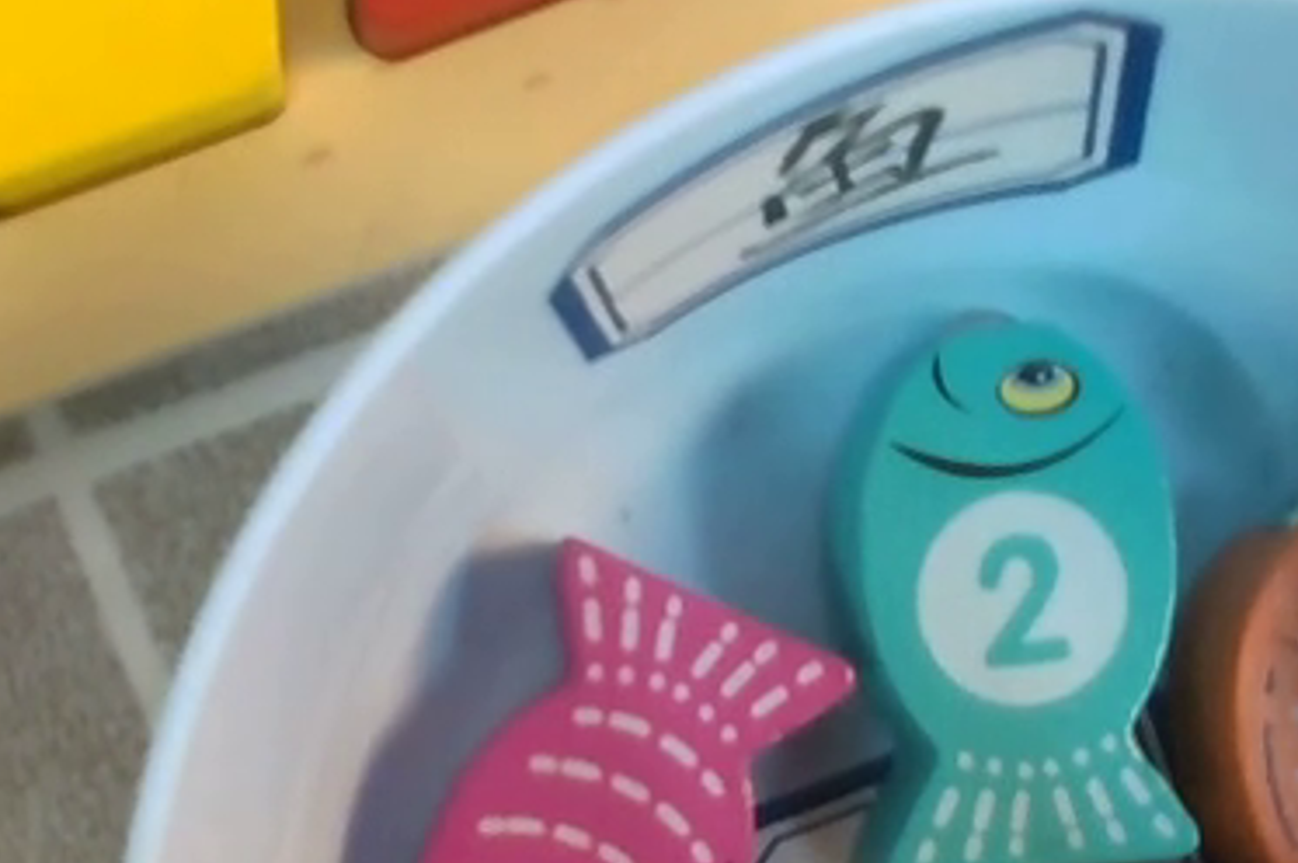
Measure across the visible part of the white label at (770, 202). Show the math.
Actual size ≈ 3.7 cm
Edges: (560, 279), (1149, 65)
Size in the image = √((1149 − 560)² + (279 − 65)²) = 627 px
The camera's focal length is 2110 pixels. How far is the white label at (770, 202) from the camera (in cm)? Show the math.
Depth = focal length × actual size ÷ size in the image = 2110 × 3.7 ÷ 627 = 12.5 cm
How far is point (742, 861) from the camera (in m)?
0.15
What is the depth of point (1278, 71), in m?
0.12
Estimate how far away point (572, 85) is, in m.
0.16
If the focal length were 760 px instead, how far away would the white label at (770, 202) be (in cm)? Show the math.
Depth = focal length × actual size ÷ size in the image = 760 × 3.7 ÷ 627 = 4.5 cm
